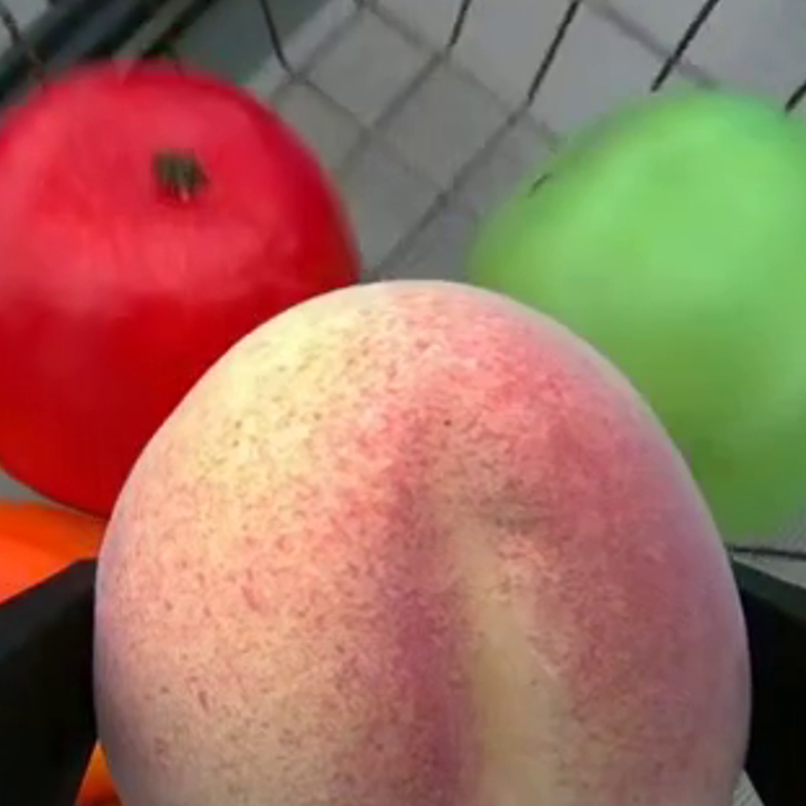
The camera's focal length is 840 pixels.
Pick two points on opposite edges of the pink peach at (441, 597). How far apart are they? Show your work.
Actual size ≈ 6.4 cm
Opposite edges: (97, 597), (737, 597)
Size in the image = 737 − 97 = 640 px
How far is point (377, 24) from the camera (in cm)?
22.8
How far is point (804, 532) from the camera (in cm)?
18.8
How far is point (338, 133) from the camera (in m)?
0.22
